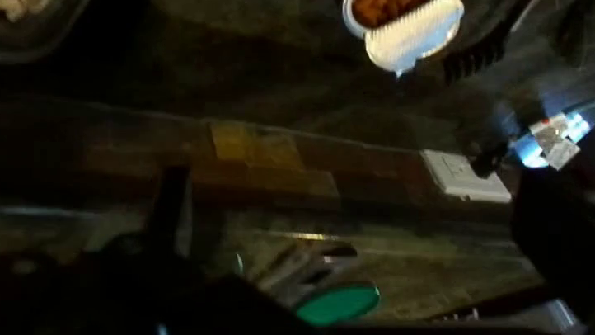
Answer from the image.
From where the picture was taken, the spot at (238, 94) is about 57 cm away.
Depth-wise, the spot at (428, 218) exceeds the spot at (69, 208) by 22 cm.
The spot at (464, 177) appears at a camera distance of 77 cm.
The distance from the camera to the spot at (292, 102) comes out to 61 cm.
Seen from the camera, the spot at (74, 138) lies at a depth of 49 cm.
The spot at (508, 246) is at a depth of 61 cm.
